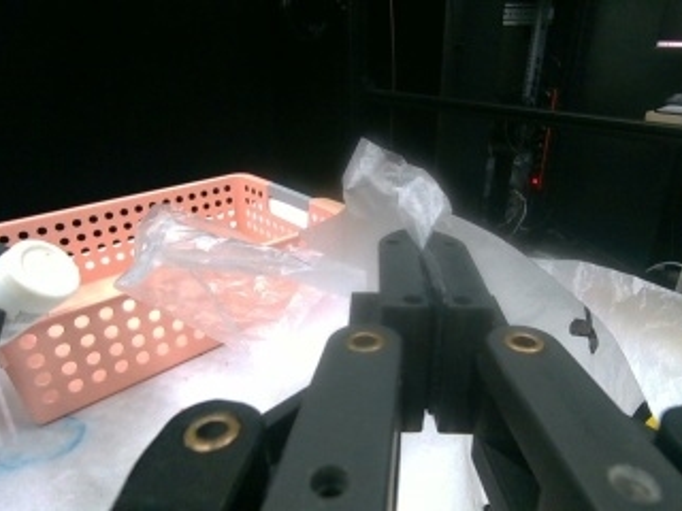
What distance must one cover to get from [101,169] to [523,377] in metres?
1.334

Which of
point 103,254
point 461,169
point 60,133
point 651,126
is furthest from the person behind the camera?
point 461,169

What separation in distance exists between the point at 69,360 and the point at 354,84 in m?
1.225

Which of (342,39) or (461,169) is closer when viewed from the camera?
(342,39)

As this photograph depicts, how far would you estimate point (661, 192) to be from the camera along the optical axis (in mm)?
1462

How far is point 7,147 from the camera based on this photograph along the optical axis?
3.490 ft

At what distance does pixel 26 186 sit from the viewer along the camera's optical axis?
1112 millimetres

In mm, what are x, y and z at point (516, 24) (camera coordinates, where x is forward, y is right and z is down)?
(1887, 742, -977)

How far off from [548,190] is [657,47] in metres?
0.767

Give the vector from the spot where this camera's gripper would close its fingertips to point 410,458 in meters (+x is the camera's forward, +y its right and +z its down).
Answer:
(0.167, 0.024, 0.117)

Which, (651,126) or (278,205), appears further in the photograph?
(651,126)

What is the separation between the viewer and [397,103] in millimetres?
1348

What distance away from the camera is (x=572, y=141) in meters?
1.836

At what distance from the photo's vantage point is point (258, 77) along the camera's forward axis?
1.491 m

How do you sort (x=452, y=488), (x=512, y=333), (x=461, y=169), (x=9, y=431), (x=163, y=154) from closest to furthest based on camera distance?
(x=512, y=333), (x=452, y=488), (x=9, y=431), (x=163, y=154), (x=461, y=169)

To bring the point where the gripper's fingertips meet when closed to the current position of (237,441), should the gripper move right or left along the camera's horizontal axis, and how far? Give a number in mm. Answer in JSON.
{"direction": "left", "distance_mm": 31}

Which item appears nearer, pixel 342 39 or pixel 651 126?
pixel 651 126

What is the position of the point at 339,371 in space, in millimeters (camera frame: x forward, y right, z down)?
(65, 0, 16)

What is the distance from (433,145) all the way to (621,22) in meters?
0.938

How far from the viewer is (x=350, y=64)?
134.3 cm

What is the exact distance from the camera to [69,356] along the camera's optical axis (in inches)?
12.59

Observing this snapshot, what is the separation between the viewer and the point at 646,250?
157.9 centimetres

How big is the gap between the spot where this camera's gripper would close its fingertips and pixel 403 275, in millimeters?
21

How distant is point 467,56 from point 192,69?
2.784 feet

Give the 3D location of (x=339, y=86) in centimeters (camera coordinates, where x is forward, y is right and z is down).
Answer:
(140.8, 0.0, -51.4)

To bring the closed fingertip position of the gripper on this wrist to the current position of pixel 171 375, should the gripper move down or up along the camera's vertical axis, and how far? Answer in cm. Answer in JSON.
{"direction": "down", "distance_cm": 8.6}

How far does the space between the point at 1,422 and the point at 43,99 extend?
0.974 meters
